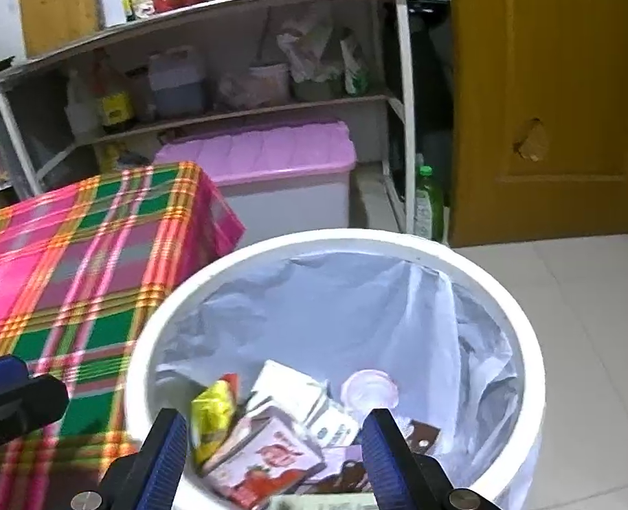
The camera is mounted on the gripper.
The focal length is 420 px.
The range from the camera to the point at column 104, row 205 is 45.5 cm.
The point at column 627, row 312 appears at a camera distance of 92.3 cm.
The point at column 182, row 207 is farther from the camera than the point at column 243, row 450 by 17.2 cm.
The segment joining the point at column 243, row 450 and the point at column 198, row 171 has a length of 36.3 cm.
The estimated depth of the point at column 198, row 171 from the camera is 51.1 cm.
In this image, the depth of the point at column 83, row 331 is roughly 27.6 cm.
